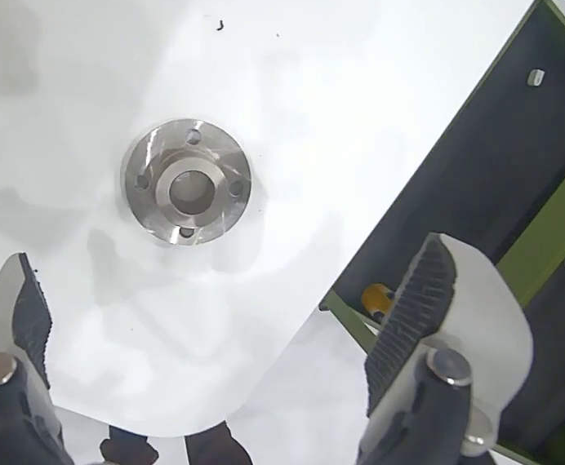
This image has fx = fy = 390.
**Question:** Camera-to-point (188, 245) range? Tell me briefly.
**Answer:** Roughly 187 mm from the viewpoint.

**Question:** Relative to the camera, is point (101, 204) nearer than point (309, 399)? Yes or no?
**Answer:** Yes

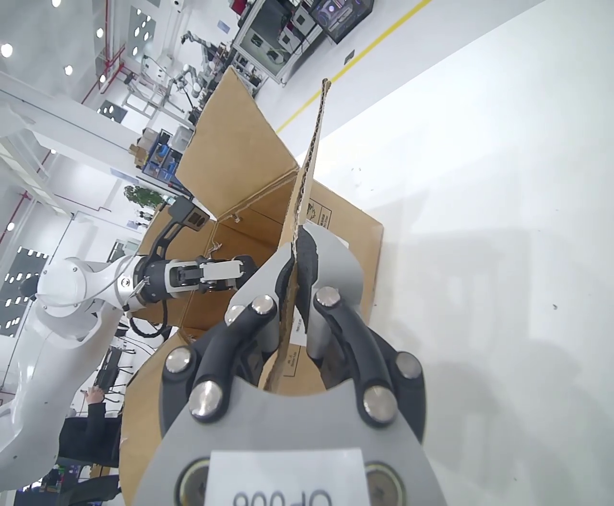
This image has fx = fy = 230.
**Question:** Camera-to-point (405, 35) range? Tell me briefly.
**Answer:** Roughly 1483 mm from the viewpoint.

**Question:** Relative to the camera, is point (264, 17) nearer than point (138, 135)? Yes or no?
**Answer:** Yes

